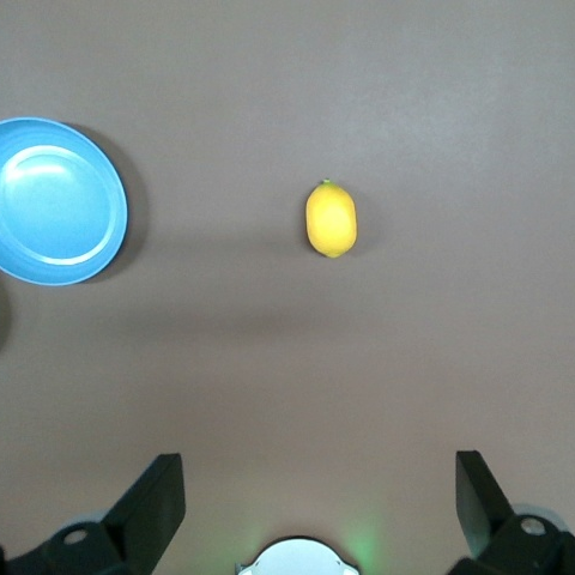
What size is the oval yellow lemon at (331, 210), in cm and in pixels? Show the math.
Physical size ≈ 8.7 cm
Edges: (331, 182), (331, 256)
Size in pixels = 256 - 182 = 74 px
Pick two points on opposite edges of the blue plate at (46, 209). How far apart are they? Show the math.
Physical size ≈ 19.7 cm
Edges: (46, 120), (46, 284)
Size in pixels = 284 - 120 = 164 px
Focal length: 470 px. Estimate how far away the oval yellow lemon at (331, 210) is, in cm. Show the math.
Distance = focal length · physical size / size in pixels = 470 · 8.7 / 74 = 55.3 cm
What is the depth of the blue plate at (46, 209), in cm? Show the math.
Distance = focal length · physical size / size in pixels = 470 · 19.7 / 164 = 56.5 cm
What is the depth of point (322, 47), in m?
0.54
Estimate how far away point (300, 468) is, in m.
0.68
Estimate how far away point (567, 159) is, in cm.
58.0
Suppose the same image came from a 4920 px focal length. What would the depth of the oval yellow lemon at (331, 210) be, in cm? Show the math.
Distance = focal length · physical size / size in pixels = 4920 · 8.7 / 74 = 578.4 cm
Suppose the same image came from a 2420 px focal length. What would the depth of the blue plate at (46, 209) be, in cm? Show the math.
Distance = focal length · physical size / size in pixels = 2420 · 19.7 / 164 = 290.7 cm
